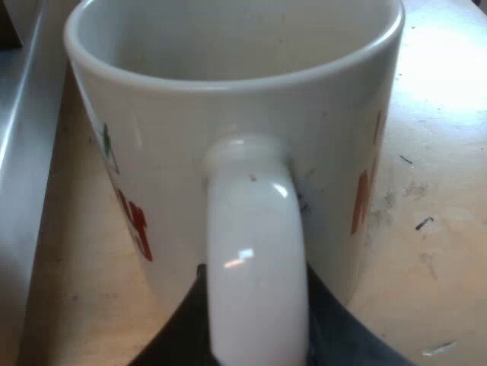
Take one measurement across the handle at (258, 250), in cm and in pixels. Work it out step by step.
True size ≈ 1.7 cm
Edges: (207, 251), (303, 250)
Apparent size = √((303 - 207)² + (251 - 250)²) = 96 px
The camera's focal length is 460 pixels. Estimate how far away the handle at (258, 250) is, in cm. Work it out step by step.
Distance = focal length × true size / apparent size = 460 × 1.7 / 96 = 8.1 cm
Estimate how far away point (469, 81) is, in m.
0.266
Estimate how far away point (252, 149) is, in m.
0.099
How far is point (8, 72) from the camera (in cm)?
18.3
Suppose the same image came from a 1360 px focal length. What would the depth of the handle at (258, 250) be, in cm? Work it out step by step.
Distance = focal length × true size / apparent size = 1360 × 1.7 / 96 = 24.1 cm
